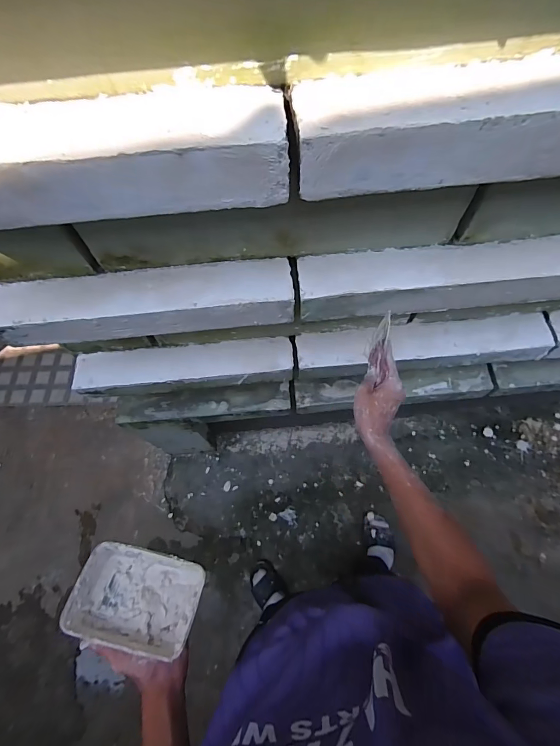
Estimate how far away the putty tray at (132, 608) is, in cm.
50.8
